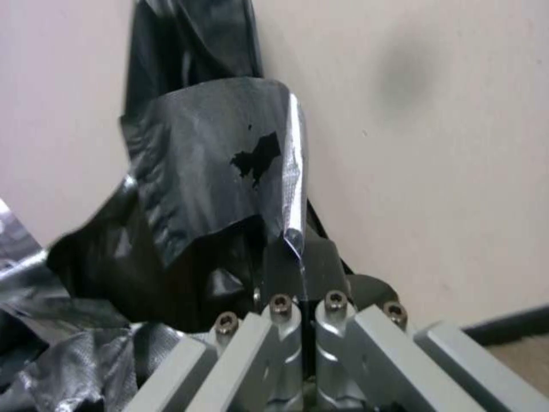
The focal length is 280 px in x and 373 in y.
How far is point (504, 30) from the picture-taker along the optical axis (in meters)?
0.393

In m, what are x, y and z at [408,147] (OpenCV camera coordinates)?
(0.233, -0.078, 0.478)

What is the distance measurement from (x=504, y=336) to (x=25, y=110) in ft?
3.286

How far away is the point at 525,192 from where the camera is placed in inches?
19.12

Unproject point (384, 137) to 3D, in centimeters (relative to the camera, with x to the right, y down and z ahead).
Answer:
(19.1, -9.1, 47.4)

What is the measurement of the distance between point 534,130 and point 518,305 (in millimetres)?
304

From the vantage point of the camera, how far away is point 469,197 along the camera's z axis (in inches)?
19.75

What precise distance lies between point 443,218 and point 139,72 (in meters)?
0.560

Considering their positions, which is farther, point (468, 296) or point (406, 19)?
point (468, 296)

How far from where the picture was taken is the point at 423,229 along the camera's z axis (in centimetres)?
54.0

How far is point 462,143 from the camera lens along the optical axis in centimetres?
46.4

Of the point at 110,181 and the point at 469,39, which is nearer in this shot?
the point at 469,39

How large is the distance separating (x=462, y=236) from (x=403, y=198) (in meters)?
0.139

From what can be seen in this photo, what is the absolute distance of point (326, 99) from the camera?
1.504ft

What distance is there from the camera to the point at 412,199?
517 millimetres

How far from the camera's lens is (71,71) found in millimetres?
485

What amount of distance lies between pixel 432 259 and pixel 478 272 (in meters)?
0.098

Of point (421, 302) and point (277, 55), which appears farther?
point (421, 302)

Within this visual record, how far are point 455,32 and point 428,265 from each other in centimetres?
33.5

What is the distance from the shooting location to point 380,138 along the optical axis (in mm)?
477

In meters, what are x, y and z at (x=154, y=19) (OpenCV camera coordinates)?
(-0.166, -0.199, 0.387)
